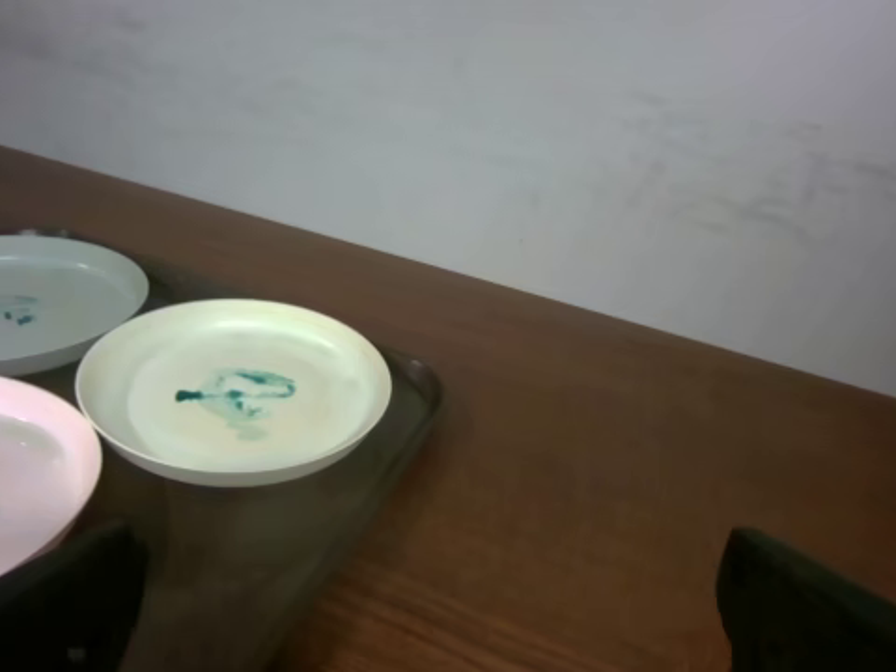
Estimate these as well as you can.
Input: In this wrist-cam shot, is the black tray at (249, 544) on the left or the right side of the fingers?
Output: Left
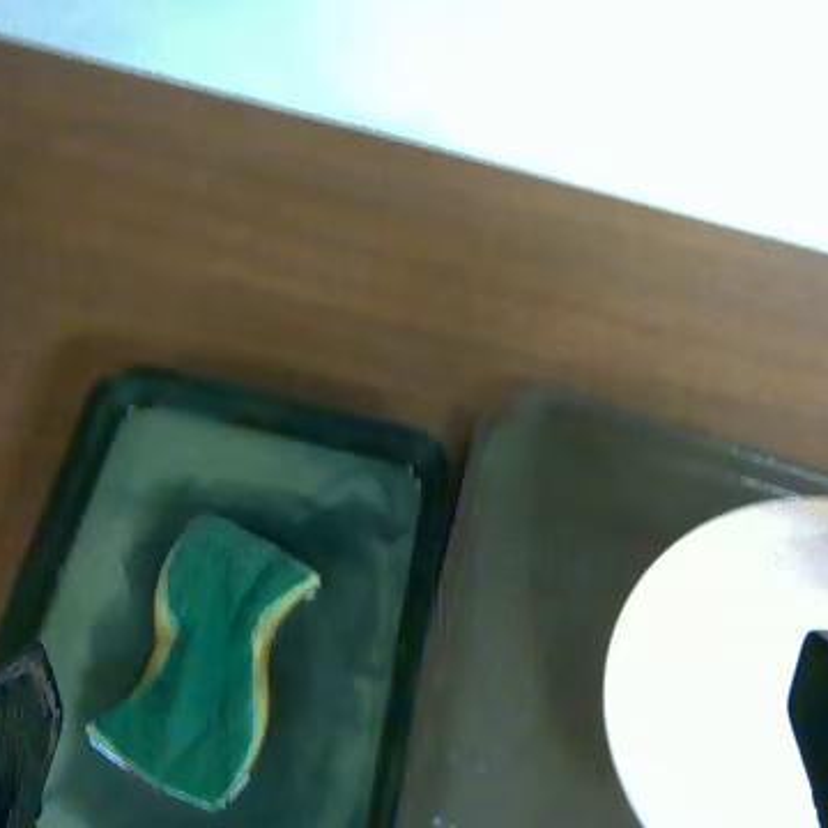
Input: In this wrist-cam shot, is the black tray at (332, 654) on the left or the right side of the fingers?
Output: Left
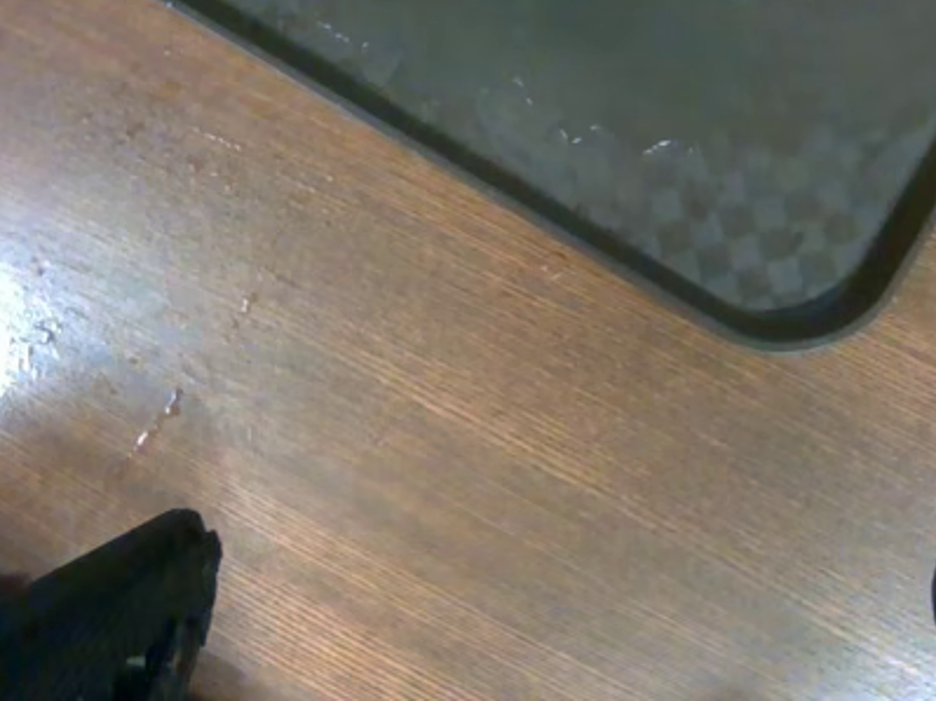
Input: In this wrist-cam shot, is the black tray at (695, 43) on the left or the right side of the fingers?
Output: Right
